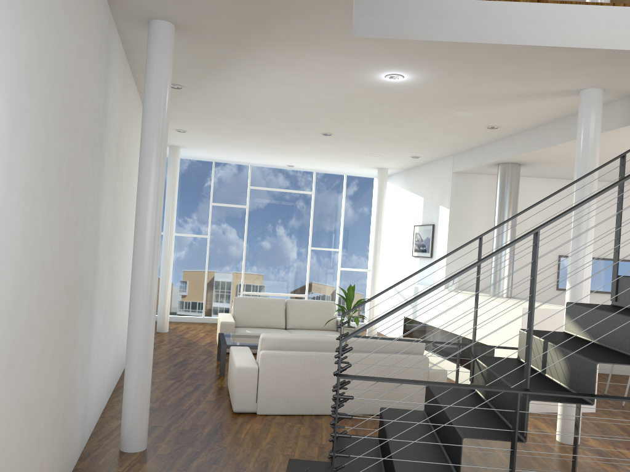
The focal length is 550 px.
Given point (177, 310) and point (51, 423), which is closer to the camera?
point (51, 423)

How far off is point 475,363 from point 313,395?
4.51 ft

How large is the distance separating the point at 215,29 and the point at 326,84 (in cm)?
110

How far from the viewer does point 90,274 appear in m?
2.86

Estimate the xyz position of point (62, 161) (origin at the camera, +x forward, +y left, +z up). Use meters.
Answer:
(2.10, 0.97, 0.34)

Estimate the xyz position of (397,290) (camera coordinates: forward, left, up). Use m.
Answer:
(6.93, -1.04, -0.51)

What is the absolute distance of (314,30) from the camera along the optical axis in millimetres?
3019

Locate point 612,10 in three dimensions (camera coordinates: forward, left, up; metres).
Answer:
(3.00, -1.64, 1.32)

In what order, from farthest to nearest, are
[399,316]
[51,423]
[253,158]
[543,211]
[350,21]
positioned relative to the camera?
[253,158]
[399,316]
[543,211]
[350,21]
[51,423]

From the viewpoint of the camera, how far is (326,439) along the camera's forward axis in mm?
3438

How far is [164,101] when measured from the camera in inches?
120

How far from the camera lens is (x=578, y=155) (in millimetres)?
3711

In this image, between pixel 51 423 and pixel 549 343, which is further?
pixel 549 343

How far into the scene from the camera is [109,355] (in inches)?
152

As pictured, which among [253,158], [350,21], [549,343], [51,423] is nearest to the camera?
[51,423]

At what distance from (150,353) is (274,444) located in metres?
0.93

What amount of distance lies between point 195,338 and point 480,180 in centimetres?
391

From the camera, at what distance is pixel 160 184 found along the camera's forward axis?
305 centimetres

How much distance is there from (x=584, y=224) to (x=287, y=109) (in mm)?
2566

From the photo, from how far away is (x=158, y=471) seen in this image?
110 inches

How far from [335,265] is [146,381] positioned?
5730mm

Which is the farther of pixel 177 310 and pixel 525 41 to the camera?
pixel 177 310

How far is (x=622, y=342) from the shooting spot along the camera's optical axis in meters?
2.39
